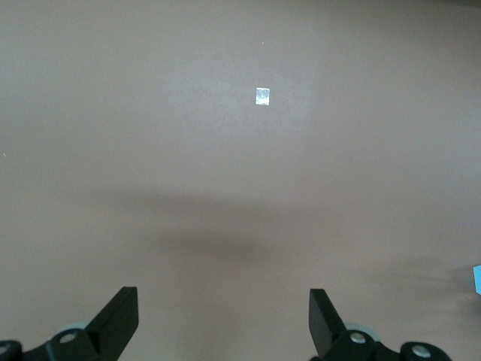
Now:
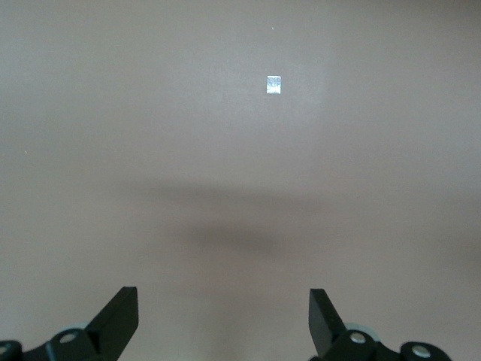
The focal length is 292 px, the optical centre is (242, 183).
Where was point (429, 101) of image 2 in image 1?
[406, 118]
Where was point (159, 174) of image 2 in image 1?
[146, 181]
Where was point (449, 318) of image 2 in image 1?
[424, 323]
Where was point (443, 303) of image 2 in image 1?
[419, 309]
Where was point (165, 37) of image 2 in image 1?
[157, 46]
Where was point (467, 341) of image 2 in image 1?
[440, 344]
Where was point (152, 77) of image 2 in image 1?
[142, 84]
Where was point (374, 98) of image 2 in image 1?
[357, 112]
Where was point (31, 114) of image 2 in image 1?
[13, 116]
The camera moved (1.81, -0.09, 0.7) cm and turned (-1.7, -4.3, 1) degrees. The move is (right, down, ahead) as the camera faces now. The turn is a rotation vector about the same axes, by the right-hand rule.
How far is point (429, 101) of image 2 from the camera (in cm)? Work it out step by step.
Match in image 1: (406, 118)
Lens distortion: small
Corrected for the turn = (406, 118) rotated by (1.7, 4.3, -1) degrees = (436, 102)
Parallax in x = 436 − 429 = 7 px, too small to triangulate
Estimated depth ≈ 51.5 cm
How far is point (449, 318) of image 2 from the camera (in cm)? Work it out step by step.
Match in image 1: (424, 323)
Lens distortion: small
Corrected for the turn = (424, 323) rotated by (1.7, 4.3, -1) degrees = (456, 316)
Parallax in x = 456 − 449 = 7 px, too small to triangulate
Estimated depth ≈ 59.0 cm
